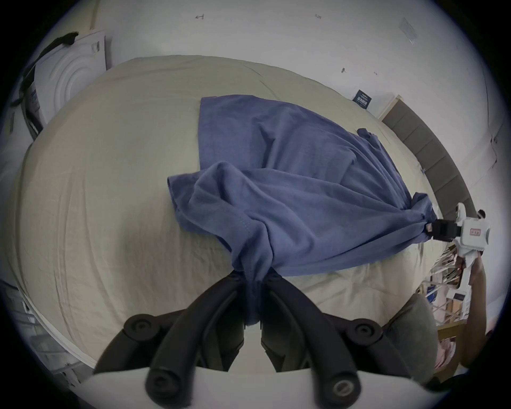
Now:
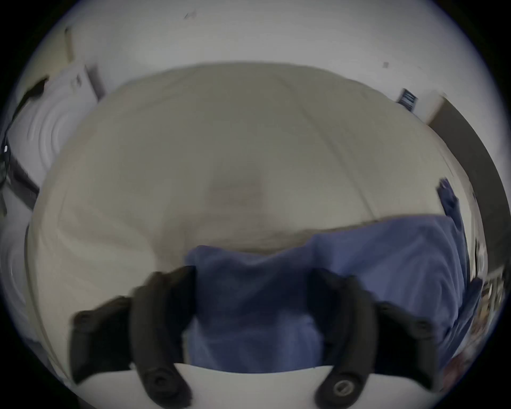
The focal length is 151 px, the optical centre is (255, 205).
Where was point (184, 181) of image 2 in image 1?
[208, 90]
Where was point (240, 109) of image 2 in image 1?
[231, 78]
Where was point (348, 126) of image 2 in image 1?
[286, 91]
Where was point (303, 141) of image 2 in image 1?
[259, 90]
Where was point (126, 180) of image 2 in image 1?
[174, 88]
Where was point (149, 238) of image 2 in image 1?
[192, 100]
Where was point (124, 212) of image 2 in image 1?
[175, 95]
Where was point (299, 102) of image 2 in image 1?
[261, 80]
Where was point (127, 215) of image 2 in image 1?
[177, 95]
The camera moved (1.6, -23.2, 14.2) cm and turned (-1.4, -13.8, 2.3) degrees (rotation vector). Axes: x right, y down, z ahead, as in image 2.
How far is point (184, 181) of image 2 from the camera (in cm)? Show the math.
Same point in image 1: (208, 90)
Lens distortion: too large to triangulate
Depth by eye ~ 12.8 cm
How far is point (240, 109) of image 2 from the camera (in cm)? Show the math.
Same point in image 1: (231, 78)
Lens distortion: too large to triangulate
Depth by eye ~ 18.3 cm
